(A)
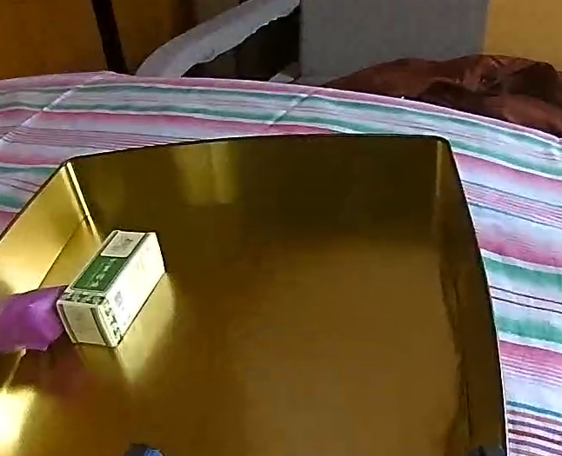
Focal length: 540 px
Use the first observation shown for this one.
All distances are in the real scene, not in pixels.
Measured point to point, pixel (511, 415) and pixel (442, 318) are 7.0 centimeters apart.
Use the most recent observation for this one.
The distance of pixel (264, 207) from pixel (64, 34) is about 97.6 centimeters.
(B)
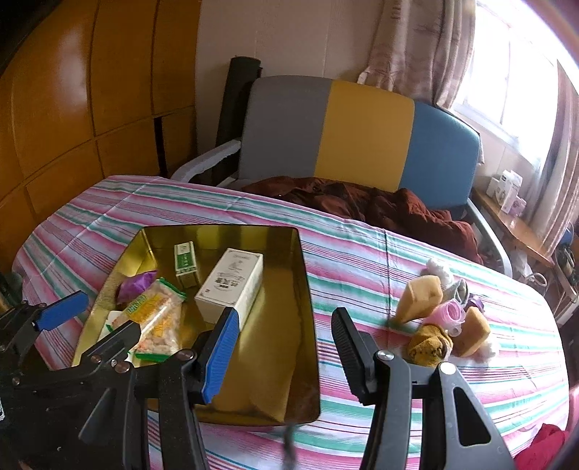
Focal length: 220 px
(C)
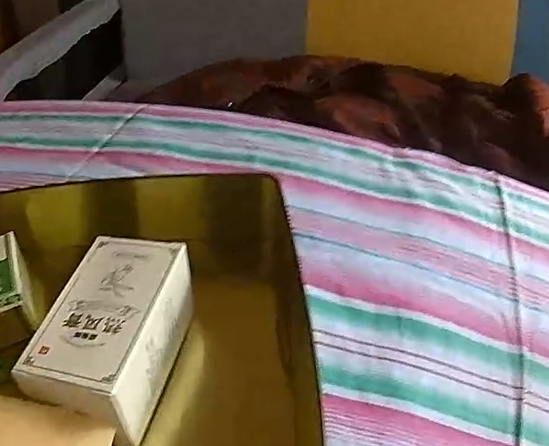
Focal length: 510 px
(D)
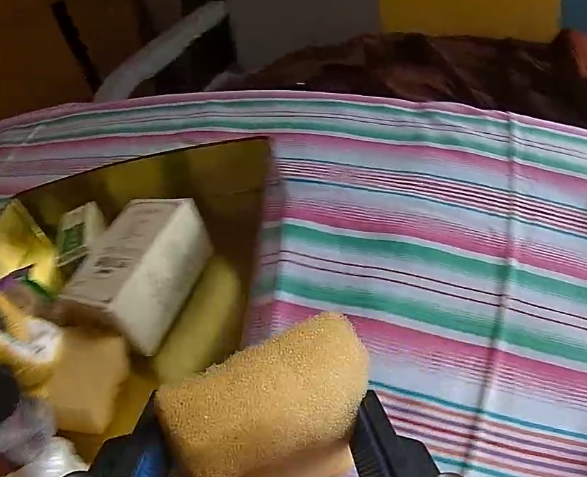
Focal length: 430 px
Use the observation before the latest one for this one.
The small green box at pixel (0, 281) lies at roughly 26.4 centimeters from the camera.
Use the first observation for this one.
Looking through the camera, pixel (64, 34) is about 110.3 centimeters away.
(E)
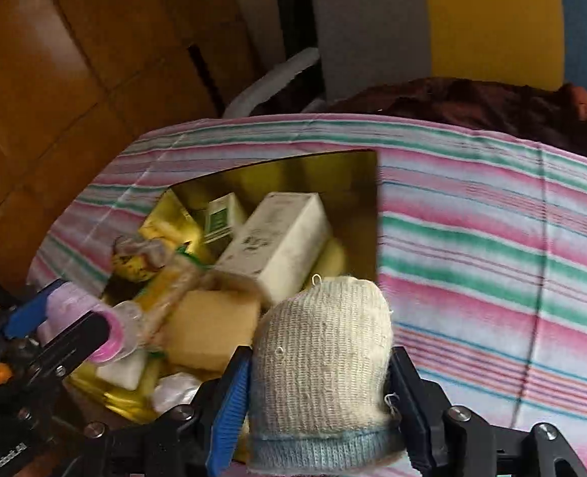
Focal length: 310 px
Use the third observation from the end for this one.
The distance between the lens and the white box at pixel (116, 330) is 21.2 centimeters.
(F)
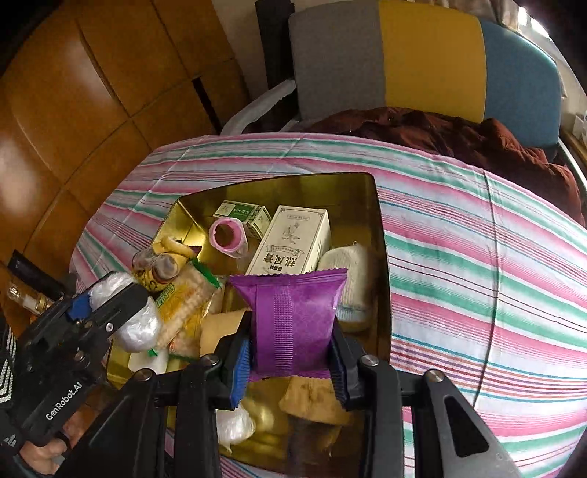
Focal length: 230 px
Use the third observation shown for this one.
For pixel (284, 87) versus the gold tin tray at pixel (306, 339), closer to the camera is the gold tin tray at pixel (306, 339).
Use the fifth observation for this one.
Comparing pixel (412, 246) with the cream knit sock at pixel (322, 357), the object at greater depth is pixel (412, 246).
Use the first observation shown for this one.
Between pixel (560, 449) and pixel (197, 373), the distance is 18.4 centimeters.
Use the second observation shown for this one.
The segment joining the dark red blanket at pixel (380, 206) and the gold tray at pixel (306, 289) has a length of 60.4 centimeters.
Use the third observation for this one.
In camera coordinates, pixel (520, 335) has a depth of 29.9 centimeters.
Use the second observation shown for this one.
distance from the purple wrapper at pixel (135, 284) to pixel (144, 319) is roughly 7.8 centimeters
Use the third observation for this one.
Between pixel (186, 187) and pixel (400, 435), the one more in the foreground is pixel (400, 435).
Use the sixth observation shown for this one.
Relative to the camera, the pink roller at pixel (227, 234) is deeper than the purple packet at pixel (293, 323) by 13.1 centimeters.
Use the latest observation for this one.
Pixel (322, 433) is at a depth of 14.9 centimeters.
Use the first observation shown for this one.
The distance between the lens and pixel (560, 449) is 20.4 centimeters.
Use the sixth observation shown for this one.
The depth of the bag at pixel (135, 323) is 12.0 centimeters.
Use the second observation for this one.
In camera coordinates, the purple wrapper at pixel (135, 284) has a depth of 26.1 centimeters.
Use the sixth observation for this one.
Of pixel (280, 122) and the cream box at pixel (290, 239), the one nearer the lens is the cream box at pixel (290, 239).
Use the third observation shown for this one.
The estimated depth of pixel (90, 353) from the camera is 20.1 centimeters.
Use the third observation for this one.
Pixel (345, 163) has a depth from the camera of 42.4 centimeters.
